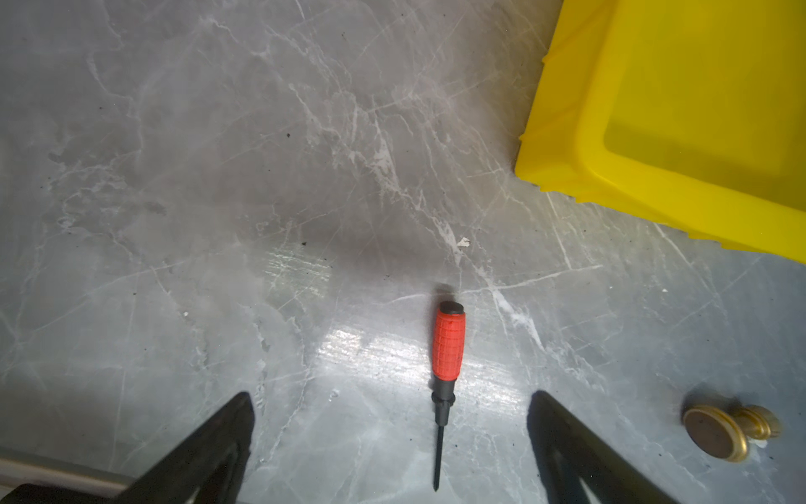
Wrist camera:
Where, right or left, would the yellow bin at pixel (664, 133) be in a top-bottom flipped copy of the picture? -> right
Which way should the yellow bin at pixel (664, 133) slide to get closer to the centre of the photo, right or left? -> left
